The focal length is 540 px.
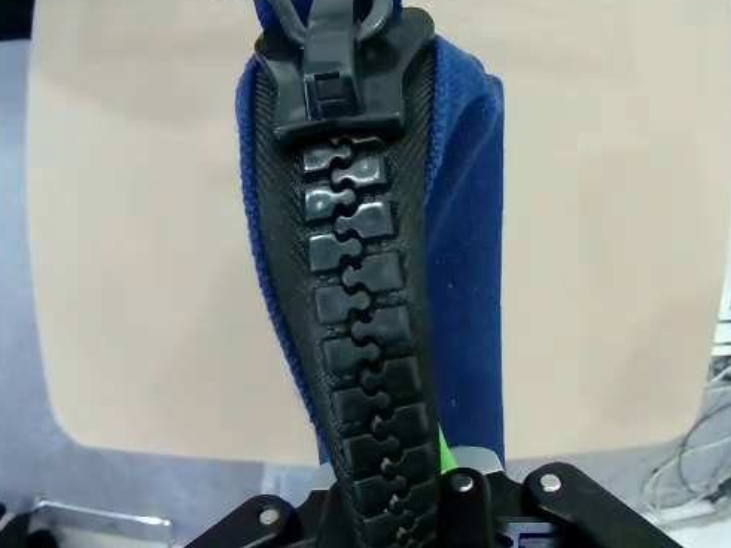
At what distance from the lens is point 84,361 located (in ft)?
1.319

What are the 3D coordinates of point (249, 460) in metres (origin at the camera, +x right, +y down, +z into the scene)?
(-0.097, 0.156, 0.427)

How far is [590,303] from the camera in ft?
1.356

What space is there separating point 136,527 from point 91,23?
156.5 cm

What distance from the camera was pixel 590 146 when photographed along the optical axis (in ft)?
1.268

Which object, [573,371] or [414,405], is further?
[573,371]

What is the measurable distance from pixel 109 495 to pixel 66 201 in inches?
55.66

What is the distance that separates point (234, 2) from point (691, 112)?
1.234ft

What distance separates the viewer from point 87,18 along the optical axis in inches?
13.59

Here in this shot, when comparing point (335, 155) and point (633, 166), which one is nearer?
point (335, 155)

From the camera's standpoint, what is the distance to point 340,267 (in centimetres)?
8.0

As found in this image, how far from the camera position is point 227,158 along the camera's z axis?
37.5cm

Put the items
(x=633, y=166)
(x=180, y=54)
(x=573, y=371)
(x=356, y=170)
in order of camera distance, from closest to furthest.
1. (x=356, y=170)
2. (x=180, y=54)
3. (x=633, y=166)
4. (x=573, y=371)

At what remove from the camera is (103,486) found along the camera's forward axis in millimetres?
1438

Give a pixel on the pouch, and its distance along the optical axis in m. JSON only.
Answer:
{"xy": [465, 203], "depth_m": 0.127}

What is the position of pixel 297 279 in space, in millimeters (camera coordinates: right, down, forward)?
(-11, 1, 84)

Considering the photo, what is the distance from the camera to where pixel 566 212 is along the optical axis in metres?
0.397

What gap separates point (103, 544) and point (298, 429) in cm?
150.7
